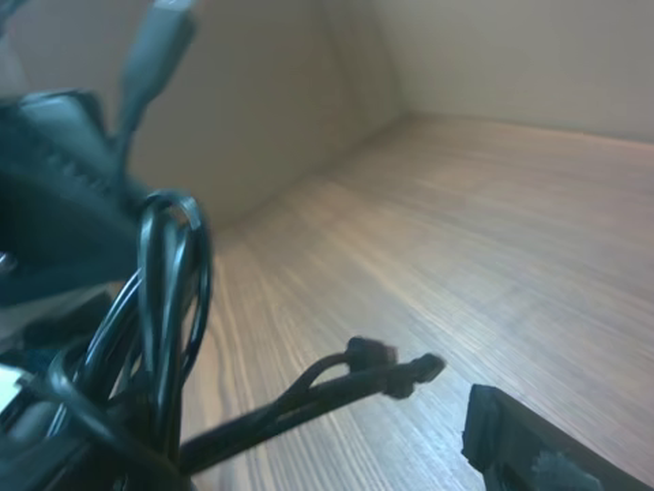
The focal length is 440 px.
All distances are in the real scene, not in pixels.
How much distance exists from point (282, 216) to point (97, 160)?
0.75 m

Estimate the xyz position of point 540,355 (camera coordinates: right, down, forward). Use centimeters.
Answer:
(19.1, 9.8, 39.9)

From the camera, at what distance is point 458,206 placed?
64.7 cm

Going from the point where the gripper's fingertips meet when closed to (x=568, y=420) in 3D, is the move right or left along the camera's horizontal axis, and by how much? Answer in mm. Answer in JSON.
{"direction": "right", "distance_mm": 190}

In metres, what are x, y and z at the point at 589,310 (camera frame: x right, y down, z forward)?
(0.245, 0.060, 0.415)

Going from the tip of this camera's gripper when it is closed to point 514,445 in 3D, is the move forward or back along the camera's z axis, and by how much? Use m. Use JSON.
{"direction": "back", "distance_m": 0.018}

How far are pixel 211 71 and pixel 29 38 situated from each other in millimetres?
320

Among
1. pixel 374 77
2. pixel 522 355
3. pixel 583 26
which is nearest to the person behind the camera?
pixel 522 355

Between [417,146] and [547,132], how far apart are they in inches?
9.58

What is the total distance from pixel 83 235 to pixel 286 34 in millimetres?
875

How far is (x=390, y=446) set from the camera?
0.39 meters

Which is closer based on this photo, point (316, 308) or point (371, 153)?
point (316, 308)

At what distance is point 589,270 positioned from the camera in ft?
1.48

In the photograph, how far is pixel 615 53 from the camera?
559 millimetres

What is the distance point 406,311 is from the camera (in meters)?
0.52

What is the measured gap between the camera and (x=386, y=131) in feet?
3.33

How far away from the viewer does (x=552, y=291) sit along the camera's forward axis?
451 mm

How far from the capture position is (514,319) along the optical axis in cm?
44.3

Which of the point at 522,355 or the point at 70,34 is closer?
the point at 522,355

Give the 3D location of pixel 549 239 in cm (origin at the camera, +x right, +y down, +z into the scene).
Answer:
(25.6, -0.7, 51.1)

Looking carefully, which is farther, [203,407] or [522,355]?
[203,407]

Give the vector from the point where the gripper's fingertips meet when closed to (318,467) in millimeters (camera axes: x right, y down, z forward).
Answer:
(-6, 169, 310)

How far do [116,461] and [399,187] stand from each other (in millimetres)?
727

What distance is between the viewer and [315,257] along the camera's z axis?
0.71m

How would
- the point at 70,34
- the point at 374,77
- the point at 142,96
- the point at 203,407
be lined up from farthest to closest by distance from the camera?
1. the point at 374,77
2. the point at 70,34
3. the point at 203,407
4. the point at 142,96

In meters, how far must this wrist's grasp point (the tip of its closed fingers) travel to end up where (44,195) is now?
0.10

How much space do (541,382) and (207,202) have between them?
748 millimetres
